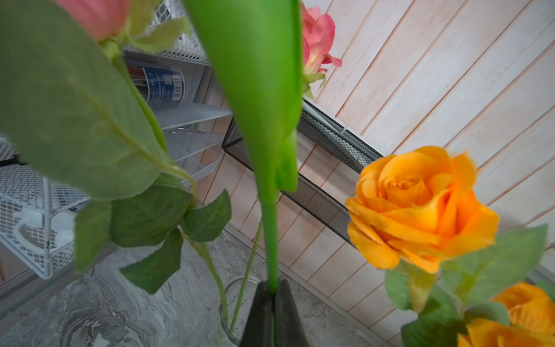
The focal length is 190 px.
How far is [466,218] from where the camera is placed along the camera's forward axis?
0.090 m

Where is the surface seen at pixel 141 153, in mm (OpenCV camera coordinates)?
(-47, -8, 70)

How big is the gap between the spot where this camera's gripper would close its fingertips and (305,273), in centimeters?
52.5

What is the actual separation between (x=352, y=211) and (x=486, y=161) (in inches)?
17.39

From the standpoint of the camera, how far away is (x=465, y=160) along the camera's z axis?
0.302 ft

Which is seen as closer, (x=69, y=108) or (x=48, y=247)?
(x=69, y=108)

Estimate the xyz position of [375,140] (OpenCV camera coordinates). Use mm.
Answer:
(214, -71, 405)

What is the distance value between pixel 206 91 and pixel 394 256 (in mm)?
458

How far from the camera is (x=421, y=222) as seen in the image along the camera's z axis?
0.088 metres

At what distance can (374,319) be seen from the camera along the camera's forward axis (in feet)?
1.825

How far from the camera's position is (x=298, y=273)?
57.4 cm

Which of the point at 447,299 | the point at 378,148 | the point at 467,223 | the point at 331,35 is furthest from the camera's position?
the point at 378,148

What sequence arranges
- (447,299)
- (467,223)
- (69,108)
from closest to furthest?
(69,108) → (467,223) → (447,299)

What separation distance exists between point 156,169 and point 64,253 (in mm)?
246

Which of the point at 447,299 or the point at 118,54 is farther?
the point at 447,299

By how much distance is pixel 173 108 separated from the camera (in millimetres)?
301

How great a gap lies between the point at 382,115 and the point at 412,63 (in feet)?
0.292

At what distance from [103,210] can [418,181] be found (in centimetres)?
14.3

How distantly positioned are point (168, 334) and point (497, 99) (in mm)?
674

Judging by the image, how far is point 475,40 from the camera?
1.025 ft

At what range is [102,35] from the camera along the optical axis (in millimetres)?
63

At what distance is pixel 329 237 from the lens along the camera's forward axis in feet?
1.673

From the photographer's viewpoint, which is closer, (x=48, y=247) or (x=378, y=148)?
(x=48, y=247)

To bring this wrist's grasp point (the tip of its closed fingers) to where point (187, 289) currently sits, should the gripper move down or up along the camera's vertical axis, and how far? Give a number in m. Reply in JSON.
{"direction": "down", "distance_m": 0.162}

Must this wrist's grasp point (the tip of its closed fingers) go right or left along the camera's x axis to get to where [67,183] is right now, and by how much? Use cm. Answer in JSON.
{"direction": "left", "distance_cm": 5.3}

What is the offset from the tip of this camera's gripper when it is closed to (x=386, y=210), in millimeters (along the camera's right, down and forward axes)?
(59, -34, 6)

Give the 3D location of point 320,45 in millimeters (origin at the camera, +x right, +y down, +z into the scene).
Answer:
(44, -112, 176)
